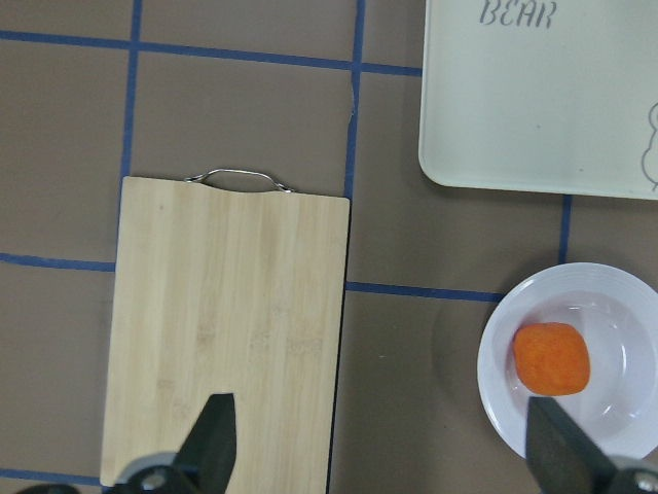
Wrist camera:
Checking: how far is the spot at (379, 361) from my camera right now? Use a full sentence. In this image, the depth of the spot at (379, 361) is roughly 52.4 cm.
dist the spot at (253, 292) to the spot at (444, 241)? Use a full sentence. The actual distance between the spot at (253, 292) and the spot at (444, 241) is close to 21.5 cm.
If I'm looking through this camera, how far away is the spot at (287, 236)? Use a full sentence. Seen from the camera, the spot at (287, 236) lies at a depth of 51.0 cm.
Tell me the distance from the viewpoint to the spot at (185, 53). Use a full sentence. In camera coordinates, the spot at (185, 53) has a depth of 51.5 cm.
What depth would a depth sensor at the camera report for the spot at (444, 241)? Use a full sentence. Looking through the camera, the spot at (444, 241) is about 52.3 cm away.
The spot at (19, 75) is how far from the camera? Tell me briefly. The depth at the spot at (19, 75) is 51.3 cm.
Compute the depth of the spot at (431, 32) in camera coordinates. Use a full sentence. The spot at (431, 32) appears at a camera distance of 51.7 cm.
